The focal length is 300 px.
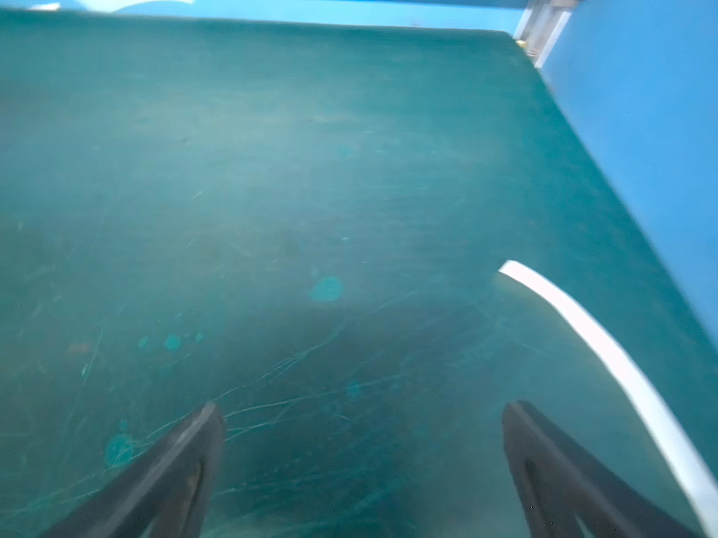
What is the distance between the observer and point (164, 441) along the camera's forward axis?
0.258 ft

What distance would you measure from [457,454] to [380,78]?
31.3cm

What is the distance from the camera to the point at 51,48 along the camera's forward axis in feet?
0.919

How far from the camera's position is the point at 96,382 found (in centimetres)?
15.6

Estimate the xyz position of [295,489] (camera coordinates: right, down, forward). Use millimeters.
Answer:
(-29, 96, 144)

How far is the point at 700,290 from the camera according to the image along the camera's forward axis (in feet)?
0.693

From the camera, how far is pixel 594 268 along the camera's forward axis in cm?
21.9

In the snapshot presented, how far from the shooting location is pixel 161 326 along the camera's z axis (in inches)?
6.76

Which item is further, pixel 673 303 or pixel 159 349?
pixel 673 303

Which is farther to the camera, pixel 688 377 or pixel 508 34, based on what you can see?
pixel 508 34

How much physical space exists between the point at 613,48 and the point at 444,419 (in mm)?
344

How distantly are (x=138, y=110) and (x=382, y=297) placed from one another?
0.255 meters

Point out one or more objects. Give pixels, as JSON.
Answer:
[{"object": "flat white cable", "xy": [602, 344]}]

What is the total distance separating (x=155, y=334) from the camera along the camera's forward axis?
0.555 ft

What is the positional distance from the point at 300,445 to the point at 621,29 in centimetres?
40.6

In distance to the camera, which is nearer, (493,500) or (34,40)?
(493,500)

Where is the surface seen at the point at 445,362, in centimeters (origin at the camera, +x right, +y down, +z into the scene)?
(5.0, 5.0, 17.8)

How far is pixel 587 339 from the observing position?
19.4 centimetres
